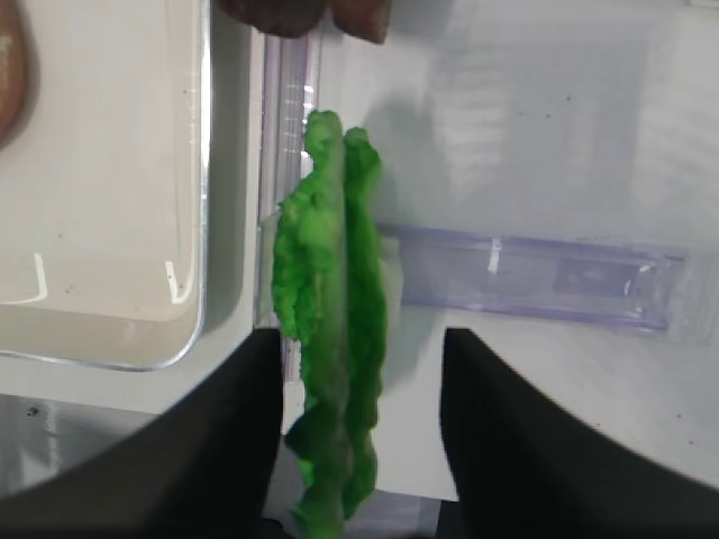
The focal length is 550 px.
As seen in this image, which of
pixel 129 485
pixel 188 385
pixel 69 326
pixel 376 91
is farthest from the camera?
pixel 188 385

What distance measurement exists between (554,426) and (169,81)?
0.191m

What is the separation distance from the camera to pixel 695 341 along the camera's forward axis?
229 millimetres

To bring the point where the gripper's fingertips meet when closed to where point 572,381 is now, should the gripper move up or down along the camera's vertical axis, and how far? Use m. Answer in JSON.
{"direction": "down", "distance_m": 0.031}

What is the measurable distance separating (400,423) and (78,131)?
18.4 centimetres

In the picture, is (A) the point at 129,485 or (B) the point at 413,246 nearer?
(A) the point at 129,485

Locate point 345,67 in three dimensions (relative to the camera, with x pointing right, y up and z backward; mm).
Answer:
(-7, 70, -209)

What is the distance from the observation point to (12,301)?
0.795 feet

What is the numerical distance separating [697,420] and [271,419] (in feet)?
0.700

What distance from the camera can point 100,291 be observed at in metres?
0.238

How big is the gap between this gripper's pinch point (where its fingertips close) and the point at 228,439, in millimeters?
48

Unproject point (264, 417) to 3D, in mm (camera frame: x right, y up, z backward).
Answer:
(-18, -31, -103)

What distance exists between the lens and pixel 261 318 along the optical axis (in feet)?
0.796

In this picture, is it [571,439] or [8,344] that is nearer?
[571,439]

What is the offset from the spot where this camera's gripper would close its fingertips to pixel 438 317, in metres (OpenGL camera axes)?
(0.033, -0.003, -0.112)

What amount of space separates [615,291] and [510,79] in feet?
0.314

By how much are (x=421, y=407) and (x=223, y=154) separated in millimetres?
140

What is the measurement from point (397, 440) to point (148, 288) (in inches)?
5.14

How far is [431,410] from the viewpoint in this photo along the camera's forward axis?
0.248 m

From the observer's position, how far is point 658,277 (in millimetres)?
222

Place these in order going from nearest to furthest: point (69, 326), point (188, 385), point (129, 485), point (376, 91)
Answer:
point (129, 485), point (376, 91), point (69, 326), point (188, 385)

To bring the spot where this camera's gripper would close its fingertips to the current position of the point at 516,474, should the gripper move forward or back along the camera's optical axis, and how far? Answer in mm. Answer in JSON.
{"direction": "back", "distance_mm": 50}

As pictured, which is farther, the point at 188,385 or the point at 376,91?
the point at 188,385

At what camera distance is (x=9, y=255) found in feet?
0.774

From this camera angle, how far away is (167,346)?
226mm

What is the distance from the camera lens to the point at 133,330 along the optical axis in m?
0.235

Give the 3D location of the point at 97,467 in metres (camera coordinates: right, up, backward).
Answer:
(-0.032, -0.026, -0.067)
